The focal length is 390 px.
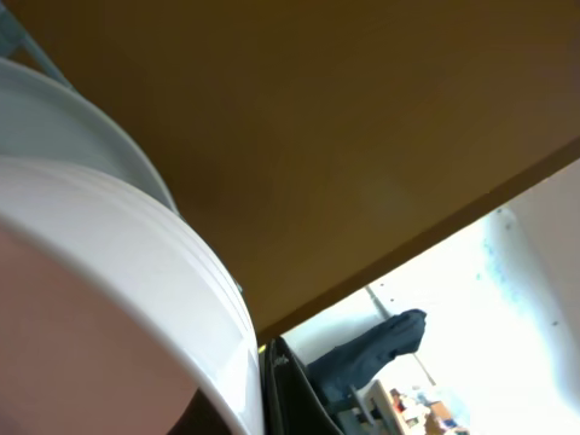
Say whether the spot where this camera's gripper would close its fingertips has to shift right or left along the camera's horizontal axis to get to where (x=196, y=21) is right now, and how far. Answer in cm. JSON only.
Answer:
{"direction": "left", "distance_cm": 9.8}

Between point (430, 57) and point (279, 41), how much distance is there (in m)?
0.195

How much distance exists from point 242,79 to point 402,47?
0.204 m

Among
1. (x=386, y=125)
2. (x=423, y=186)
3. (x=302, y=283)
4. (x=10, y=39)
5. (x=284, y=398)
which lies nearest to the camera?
(x=284, y=398)

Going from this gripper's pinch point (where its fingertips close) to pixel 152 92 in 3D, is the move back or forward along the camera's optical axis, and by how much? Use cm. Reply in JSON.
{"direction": "forward", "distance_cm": 37.1}

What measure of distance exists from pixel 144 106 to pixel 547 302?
72.37 inches

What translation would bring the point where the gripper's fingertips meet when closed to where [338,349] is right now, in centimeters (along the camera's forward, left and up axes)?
(214.8, -28.1, -71.4)

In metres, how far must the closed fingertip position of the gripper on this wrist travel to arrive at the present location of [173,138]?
0.449

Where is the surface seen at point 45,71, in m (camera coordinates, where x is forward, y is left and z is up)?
(0.413, 0.272, 0.162)

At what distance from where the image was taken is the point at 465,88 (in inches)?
21.25

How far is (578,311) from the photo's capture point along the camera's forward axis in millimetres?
1626

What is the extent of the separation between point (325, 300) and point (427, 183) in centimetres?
25.5

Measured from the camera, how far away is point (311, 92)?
0.511 m

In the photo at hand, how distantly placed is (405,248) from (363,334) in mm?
1776

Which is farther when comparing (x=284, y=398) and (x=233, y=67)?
(x=233, y=67)

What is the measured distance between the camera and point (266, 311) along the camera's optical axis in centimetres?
67.8

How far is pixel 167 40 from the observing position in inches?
17.47

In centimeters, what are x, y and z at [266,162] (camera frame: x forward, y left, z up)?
(54.4, 3.4, 7.6)

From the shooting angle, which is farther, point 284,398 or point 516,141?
point 516,141

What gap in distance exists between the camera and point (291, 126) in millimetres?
527

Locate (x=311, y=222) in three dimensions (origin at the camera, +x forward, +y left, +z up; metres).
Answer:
(0.604, -0.031, -0.008)

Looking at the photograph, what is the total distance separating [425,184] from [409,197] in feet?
0.101

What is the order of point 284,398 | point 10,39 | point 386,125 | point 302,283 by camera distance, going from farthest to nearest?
point 302,283 → point 386,125 → point 10,39 → point 284,398

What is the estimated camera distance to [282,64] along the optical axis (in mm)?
487

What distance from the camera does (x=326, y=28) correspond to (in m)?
0.471

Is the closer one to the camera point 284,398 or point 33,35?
point 284,398

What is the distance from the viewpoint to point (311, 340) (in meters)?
2.444
